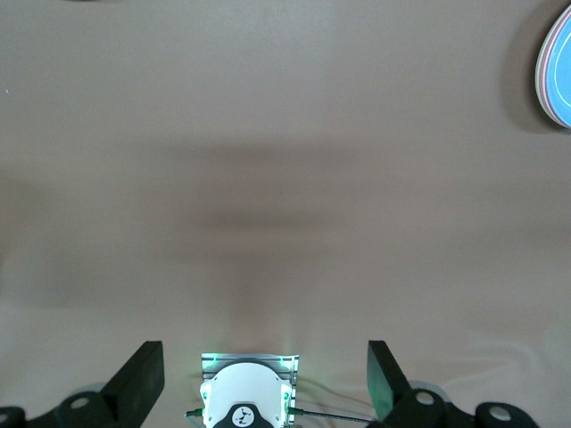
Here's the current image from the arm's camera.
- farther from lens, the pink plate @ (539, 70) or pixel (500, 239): pixel (500, 239)
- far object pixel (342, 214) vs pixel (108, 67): pixel (342, 214)
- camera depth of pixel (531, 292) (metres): 0.662
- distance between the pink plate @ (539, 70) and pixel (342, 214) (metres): 0.343
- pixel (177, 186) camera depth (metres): 0.535
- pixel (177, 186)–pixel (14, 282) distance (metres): 0.345
